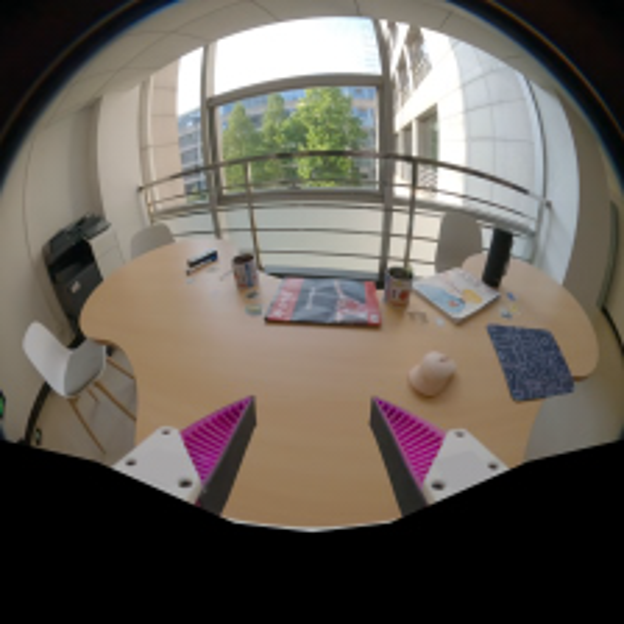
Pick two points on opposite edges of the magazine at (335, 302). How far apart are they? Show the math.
Real span ≈ 27.8 cm
Edges: (274, 299), (377, 304)
Span in the image = √((377 - 274)² + (304 - 299)²) = 103 px
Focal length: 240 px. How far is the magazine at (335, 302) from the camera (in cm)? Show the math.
Distance from the camera = focal length × real span / span in the image = 240 × 27.8 / 103 = 64.8 cm
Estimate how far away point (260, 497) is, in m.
0.27
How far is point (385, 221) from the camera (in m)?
1.78
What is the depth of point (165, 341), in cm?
55.2
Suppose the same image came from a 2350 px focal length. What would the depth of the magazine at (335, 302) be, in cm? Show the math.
Distance from the camera = focal length × real span / span in the image = 2350 × 27.8 / 103 = 634.3 cm
